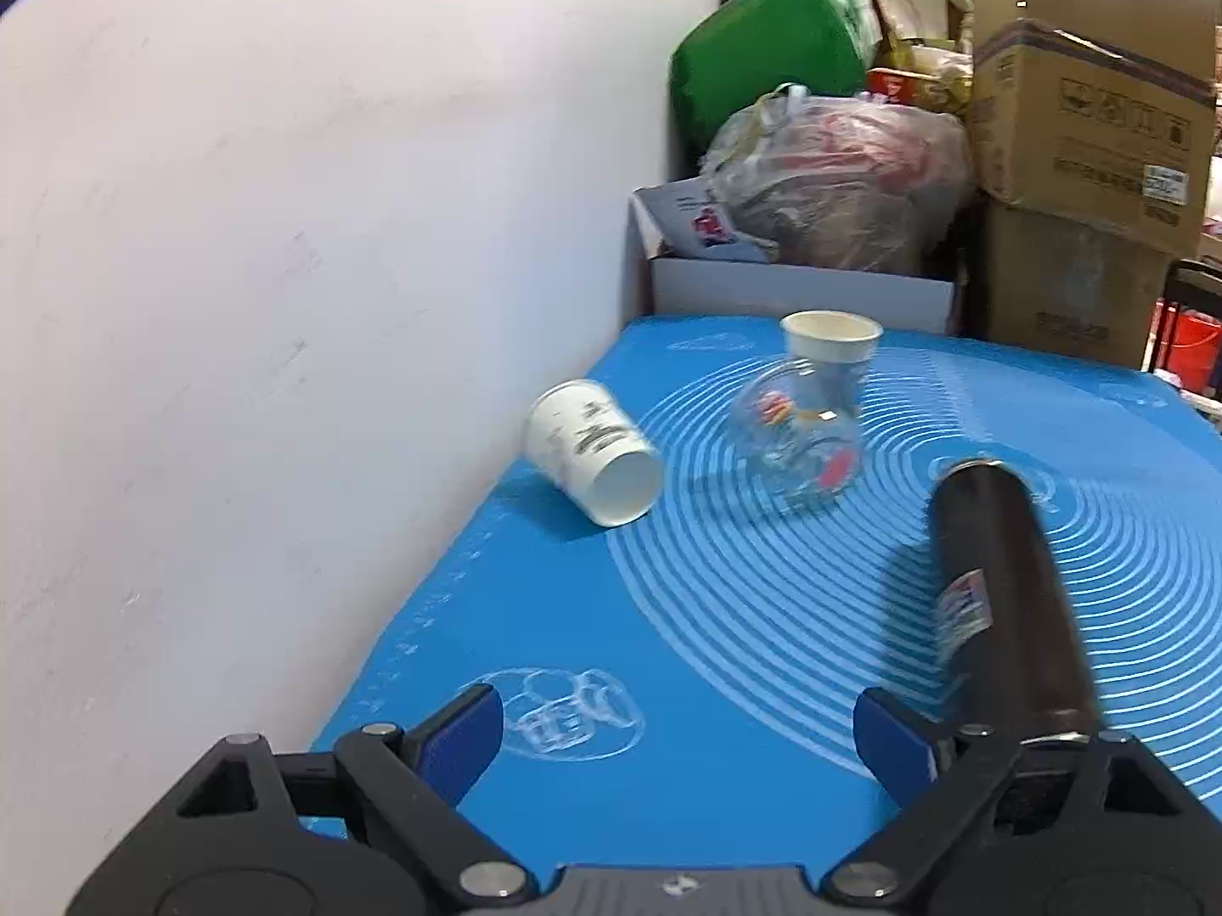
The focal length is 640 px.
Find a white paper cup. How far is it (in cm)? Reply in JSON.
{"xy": [595, 453], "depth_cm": 35.4}
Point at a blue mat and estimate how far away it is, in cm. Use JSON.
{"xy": [748, 653], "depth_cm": 29.4}
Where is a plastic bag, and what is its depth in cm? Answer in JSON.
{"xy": [841, 177], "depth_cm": 67.7}
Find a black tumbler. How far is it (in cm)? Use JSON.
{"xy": [1007, 602], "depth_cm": 23.6}
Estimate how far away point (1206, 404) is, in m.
0.71
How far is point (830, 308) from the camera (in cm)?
70.8
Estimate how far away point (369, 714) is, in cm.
26.1
